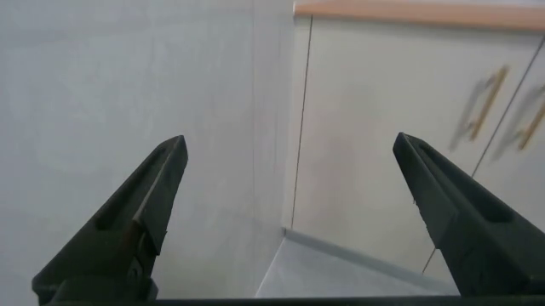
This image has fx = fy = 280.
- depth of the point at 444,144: 23.7 in
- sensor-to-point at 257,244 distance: 29.2 in
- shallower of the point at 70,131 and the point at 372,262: the point at 70,131
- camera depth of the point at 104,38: 8.5 in
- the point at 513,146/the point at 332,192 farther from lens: the point at 332,192
